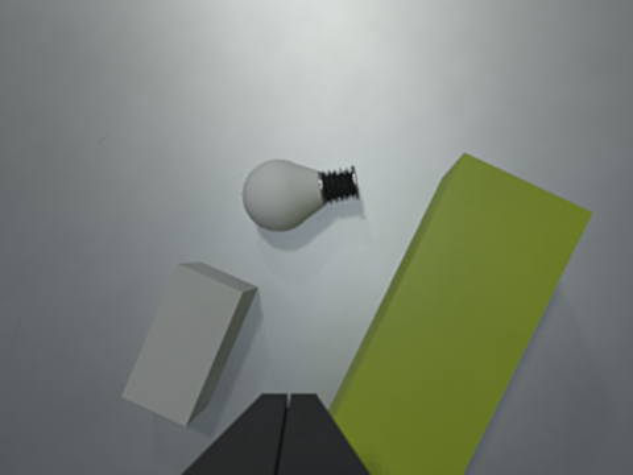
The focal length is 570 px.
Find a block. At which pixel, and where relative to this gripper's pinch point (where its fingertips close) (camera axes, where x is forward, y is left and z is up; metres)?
(455, 321), offset (0.085, -0.055, 0.005)

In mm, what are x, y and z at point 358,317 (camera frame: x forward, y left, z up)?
(285, -21, -40)

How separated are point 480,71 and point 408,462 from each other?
7.29 inches

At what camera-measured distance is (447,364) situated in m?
0.204

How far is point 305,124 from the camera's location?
289mm

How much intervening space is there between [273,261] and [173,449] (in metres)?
0.108

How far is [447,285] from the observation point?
20.5 cm

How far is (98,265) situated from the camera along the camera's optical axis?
11.84 inches

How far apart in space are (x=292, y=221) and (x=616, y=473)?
0.196 m

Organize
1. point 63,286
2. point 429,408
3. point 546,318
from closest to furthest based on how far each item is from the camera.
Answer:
point 429,408
point 546,318
point 63,286

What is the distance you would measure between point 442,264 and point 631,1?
17.7 cm

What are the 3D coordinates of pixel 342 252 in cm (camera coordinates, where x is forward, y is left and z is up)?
(28.6, -1.3, -0.8)

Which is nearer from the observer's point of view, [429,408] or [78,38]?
[429,408]

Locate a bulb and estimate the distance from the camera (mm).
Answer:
[293, 193], 258 mm

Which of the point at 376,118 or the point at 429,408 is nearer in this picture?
the point at 429,408

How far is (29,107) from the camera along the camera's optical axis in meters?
0.306

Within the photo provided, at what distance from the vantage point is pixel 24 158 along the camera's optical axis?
306mm

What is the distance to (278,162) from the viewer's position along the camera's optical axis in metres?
0.264

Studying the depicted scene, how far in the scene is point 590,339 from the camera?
272 mm
